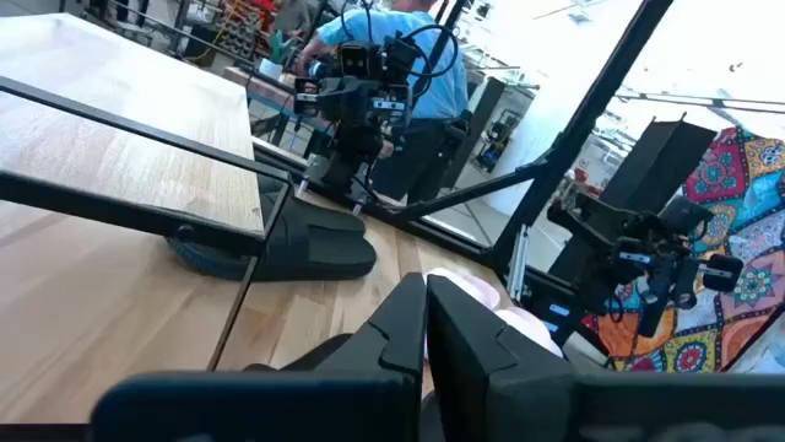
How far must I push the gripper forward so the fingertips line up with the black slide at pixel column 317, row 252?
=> 34.6 centimeters
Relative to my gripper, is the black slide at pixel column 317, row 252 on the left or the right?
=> Left
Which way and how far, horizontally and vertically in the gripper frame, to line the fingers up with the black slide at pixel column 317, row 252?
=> Left by 10.6 centimeters, down by 14.1 centimeters
